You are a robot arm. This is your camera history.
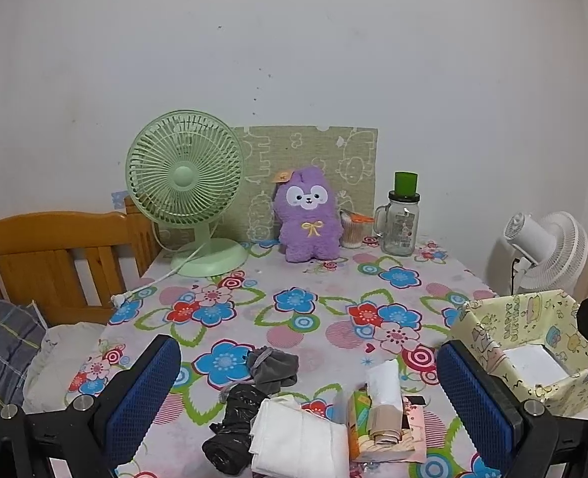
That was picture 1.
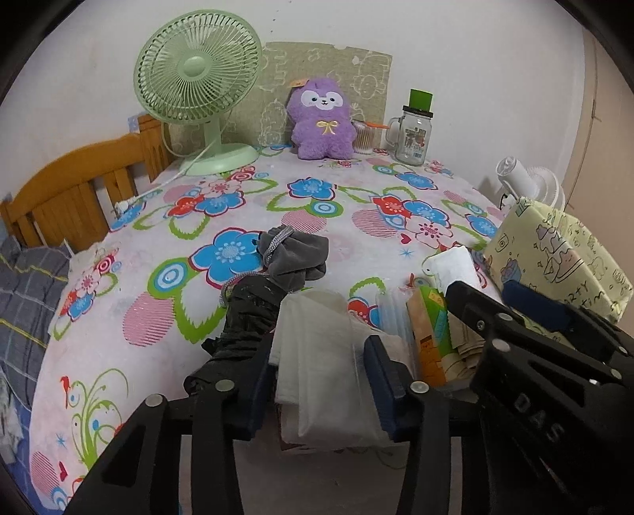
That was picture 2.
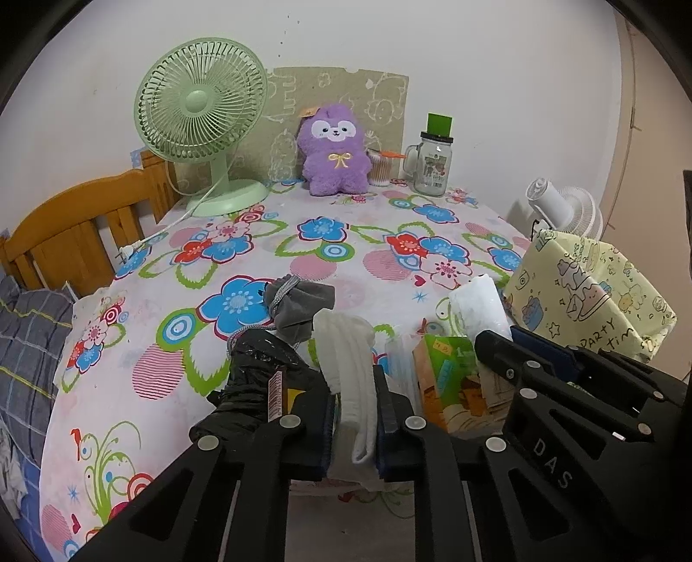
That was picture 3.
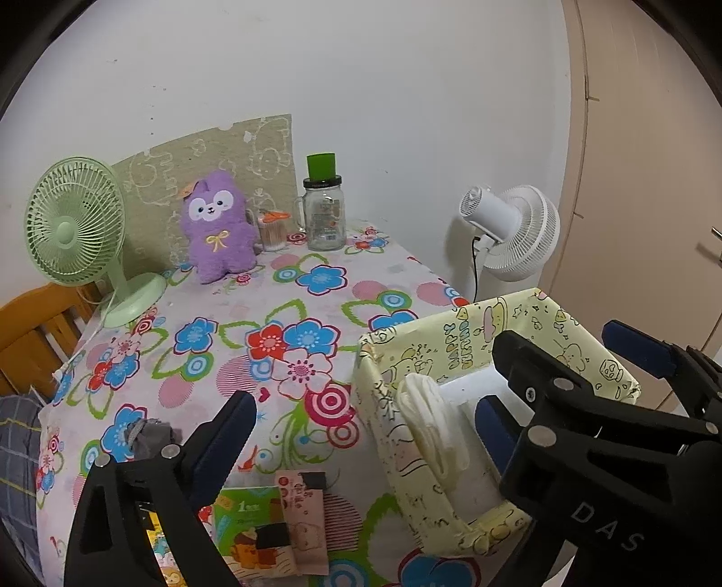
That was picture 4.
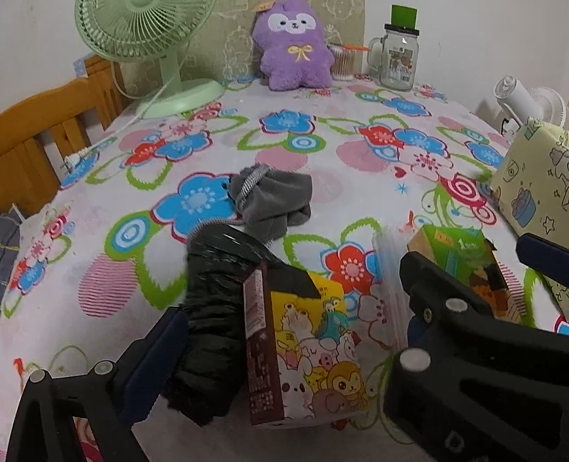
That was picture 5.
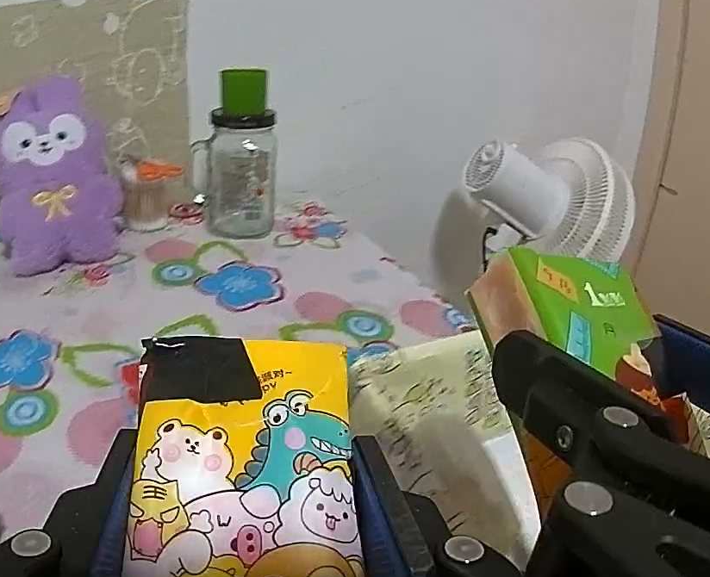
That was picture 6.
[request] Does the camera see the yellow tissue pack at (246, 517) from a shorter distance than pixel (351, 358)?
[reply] Yes.
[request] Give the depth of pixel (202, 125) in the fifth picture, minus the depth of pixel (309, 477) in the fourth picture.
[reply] 151mm.
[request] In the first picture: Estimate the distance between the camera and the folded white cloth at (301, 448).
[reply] 206mm.
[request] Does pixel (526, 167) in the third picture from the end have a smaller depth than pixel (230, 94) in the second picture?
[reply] No.
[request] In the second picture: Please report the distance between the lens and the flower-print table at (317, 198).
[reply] 330mm.
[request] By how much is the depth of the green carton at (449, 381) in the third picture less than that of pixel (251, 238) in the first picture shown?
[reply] 639mm.
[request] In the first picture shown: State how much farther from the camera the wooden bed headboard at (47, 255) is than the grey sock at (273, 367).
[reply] 368mm.
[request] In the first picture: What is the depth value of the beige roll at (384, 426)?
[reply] 221mm.
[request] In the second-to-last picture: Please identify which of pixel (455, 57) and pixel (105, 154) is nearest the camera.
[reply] Pixel (105, 154).
